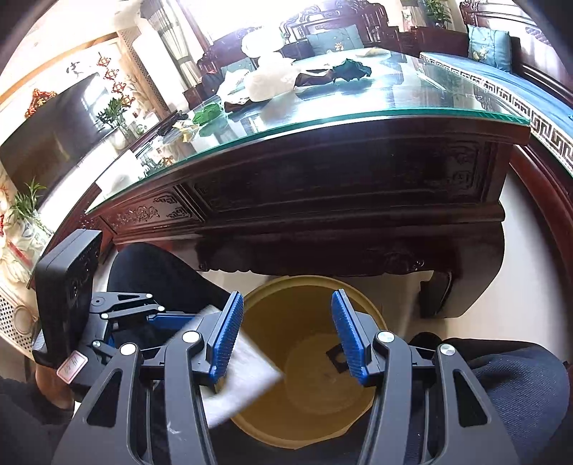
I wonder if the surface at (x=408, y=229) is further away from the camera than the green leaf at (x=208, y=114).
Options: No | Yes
No

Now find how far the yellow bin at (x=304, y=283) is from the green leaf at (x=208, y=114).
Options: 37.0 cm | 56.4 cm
37.0 cm

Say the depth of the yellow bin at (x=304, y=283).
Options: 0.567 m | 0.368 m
0.368 m

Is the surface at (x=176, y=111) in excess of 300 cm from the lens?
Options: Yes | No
No

